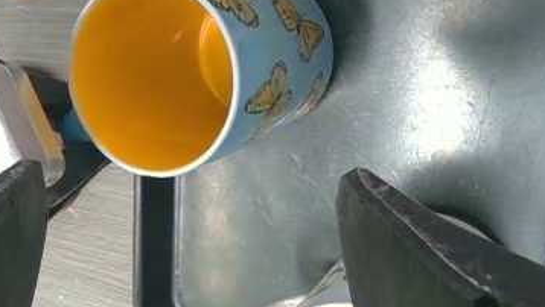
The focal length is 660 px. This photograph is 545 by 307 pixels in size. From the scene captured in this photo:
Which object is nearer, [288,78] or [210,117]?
[288,78]

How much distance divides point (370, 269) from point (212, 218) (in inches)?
11.37

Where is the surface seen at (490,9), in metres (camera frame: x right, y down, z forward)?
(0.101, -0.068, 0.314)

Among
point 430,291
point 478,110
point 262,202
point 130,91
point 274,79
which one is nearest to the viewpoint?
point 430,291

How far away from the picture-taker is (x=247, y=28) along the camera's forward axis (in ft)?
0.872

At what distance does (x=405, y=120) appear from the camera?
0.344 metres

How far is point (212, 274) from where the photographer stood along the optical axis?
1.372 ft

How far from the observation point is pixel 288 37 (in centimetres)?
29.4

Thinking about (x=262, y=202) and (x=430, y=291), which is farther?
(x=262, y=202)

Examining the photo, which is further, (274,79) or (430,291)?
(274,79)

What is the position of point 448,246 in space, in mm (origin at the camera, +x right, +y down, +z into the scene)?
(25, 13, 100)

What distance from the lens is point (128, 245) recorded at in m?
0.443

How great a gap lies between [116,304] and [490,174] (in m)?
0.267

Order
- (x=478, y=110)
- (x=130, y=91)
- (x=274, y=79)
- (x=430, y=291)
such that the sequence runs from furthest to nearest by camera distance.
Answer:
(x=478, y=110) > (x=130, y=91) > (x=274, y=79) > (x=430, y=291)

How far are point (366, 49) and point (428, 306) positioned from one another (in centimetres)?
25.9

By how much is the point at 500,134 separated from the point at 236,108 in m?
0.140

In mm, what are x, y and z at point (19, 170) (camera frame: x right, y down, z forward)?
(-52, 4, 132)

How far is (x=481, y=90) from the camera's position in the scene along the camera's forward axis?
325 millimetres

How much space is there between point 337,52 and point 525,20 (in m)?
0.091

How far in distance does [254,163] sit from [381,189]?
0.854 ft

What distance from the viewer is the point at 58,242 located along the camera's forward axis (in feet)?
1.543

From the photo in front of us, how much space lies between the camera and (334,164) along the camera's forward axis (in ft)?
1.200

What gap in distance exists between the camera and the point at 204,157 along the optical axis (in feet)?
0.883
